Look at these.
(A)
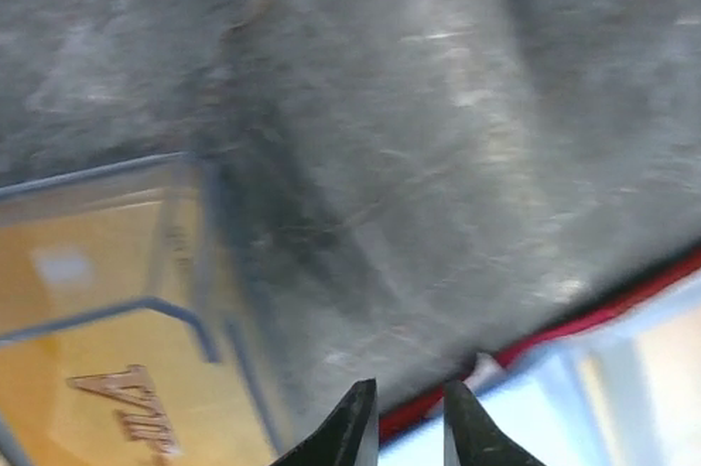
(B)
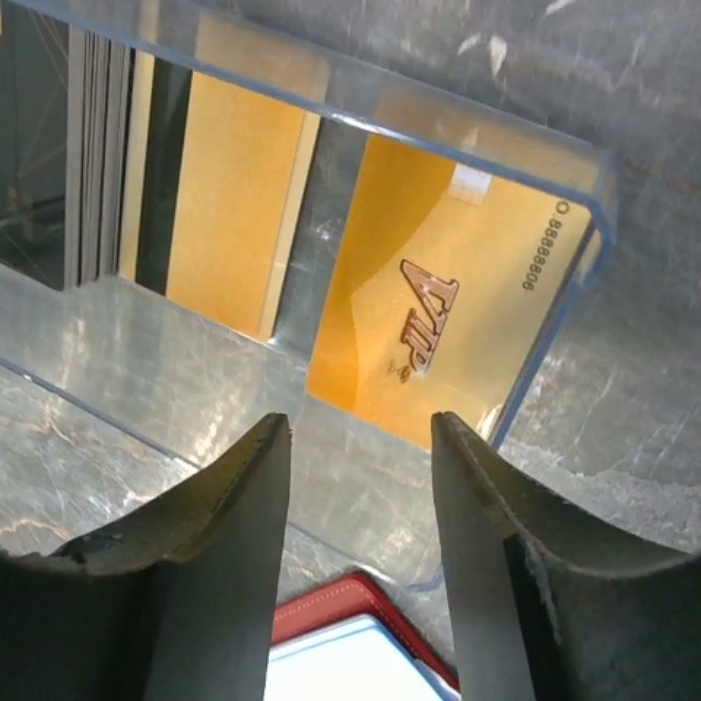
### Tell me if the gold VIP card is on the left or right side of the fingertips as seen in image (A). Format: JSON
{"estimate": "left"}

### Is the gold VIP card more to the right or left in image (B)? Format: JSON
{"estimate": "right"}

